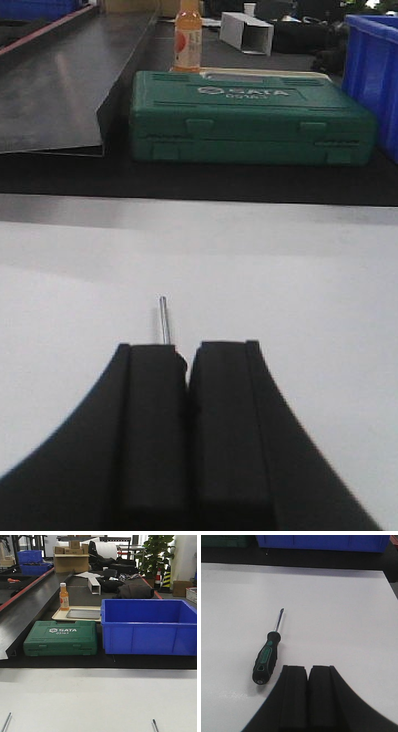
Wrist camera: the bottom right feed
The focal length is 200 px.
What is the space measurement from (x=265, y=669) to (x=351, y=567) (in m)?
0.507

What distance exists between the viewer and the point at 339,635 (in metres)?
0.405

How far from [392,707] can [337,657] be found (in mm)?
115

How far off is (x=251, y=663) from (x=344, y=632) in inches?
7.48

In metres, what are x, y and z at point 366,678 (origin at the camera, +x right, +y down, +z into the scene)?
(0.105, 0.072, 0.321)

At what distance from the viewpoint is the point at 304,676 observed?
0.101m

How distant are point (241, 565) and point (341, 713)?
0.712 meters

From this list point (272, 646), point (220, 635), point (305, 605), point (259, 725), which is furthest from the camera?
point (305, 605)

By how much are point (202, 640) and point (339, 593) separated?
0.348m

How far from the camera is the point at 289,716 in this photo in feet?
0.246

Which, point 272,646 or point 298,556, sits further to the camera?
point 298,556

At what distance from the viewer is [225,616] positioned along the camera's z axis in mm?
465

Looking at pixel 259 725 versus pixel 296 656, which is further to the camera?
pixel 296 656

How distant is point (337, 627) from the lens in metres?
0.428

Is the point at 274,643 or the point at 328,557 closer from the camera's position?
the point at 274,643

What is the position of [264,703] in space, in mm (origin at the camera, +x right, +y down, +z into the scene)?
(-14, 29, 86)

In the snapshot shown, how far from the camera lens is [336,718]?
3.08 inches

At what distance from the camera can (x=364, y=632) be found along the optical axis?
41.2 cm

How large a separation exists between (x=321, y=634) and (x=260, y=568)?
1.304 ft

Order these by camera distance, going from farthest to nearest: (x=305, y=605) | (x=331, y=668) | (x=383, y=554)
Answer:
1. (x=383, y=554)
2. (x=305, y=605)
3. (x=331, y=668)

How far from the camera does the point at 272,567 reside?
0.690m

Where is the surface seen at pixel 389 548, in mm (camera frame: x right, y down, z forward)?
(322, -307, 715)

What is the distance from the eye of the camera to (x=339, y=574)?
0.639 m
